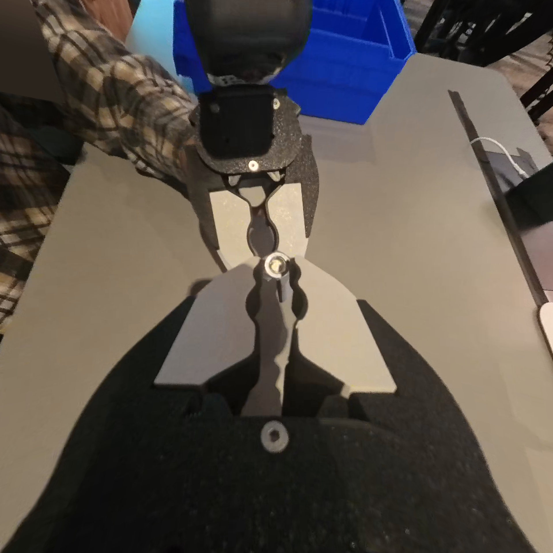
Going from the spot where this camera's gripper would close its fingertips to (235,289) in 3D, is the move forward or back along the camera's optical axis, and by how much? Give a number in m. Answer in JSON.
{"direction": "back", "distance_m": 0.045}

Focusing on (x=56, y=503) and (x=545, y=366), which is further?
(x=545, y=366)

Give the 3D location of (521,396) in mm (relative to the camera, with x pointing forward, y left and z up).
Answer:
(253, -267, -131)

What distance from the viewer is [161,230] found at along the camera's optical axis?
0.255 metres

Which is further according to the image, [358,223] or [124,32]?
[124,32]

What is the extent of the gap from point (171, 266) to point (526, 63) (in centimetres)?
405.1

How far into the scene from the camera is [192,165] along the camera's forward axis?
159 mm

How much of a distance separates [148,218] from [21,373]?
0.173 meters

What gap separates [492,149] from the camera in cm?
41.1

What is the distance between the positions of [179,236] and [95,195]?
10.4 centimetres

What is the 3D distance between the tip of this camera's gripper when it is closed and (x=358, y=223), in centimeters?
20.2

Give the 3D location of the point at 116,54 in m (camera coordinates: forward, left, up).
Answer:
(0.238, 0.164, 0.228)

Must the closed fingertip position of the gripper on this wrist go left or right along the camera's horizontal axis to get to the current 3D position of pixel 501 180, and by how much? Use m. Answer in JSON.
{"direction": "right", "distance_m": 0.371}

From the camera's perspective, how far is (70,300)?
21.5 cm

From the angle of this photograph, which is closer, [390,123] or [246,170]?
[246,170]

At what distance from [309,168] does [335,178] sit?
17.8cm

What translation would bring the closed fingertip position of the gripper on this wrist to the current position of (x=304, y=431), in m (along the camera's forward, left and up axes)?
(-0.093, -0.006, -0.043)

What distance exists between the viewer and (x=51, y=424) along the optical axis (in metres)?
0.181

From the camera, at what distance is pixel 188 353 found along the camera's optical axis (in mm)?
71

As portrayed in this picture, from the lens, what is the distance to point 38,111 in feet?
0.880

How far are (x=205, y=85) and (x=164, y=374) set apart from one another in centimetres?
38.7

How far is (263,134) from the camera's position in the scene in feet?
0.516

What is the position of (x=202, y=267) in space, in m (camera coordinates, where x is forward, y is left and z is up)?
(0.248, 0.079, 0.010)

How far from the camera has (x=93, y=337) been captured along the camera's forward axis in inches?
8.15

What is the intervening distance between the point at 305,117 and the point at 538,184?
1.207 feet

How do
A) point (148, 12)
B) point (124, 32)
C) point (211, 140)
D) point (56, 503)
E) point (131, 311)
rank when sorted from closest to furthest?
point (56, 503) < point (211, 140) < point (131, 311) < point (148, 12) < point (124, 32)

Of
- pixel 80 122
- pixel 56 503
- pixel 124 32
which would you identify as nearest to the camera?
pixel 56 503
